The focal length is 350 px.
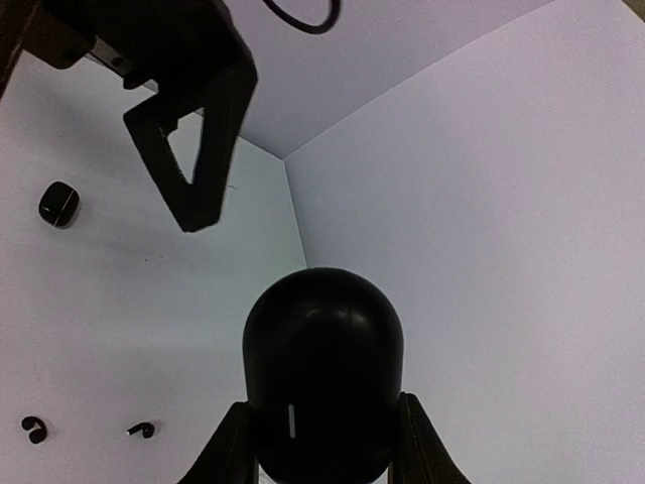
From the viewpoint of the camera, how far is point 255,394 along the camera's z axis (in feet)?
0.244

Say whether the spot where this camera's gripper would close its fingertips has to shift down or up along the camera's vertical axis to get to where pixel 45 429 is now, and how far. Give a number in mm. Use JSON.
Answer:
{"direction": "down", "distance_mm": 126}

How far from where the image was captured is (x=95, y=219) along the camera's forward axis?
1.232 ft

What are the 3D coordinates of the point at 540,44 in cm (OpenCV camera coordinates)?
(45.8, -40.2, 52.2)

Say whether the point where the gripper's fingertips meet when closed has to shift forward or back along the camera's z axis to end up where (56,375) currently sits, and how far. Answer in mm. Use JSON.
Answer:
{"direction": "forward", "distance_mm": 170}

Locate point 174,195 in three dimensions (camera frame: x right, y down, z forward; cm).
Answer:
(-5.4, -1.8, 12.6)

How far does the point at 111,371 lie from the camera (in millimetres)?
317

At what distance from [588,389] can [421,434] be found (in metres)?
0.547

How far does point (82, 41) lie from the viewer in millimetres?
94

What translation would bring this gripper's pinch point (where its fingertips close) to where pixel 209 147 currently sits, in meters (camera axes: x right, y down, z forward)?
(-0.040, -0.088, 0.031)

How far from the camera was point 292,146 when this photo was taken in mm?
842

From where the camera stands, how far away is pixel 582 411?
38.6 centimetres

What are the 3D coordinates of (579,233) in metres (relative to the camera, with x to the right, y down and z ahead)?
(0.428, -0.015, 0.449)

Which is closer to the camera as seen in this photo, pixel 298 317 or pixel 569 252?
pixel 298 317

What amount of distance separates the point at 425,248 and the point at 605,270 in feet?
1.066

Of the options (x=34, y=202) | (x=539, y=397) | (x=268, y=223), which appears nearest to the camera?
(x=34, y=202)

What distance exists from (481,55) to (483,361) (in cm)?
60.2

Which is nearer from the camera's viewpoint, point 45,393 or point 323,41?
point 45,393

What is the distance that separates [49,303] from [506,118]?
754 millimetres

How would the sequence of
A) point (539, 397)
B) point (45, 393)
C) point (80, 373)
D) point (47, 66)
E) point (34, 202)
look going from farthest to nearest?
1. point (539, 397)
2. point (47, 66)
3. point (34, 202)
4. point (80, 373)
5. point (45, 393)

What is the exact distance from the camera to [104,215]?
389 mm

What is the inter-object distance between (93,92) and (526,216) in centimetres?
73.6

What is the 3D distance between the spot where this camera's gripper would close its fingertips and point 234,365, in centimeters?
40.8

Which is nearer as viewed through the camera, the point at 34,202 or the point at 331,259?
the point at 34,202

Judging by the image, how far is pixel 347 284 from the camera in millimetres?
78

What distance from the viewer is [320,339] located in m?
0.072

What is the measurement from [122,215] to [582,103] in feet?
2.543
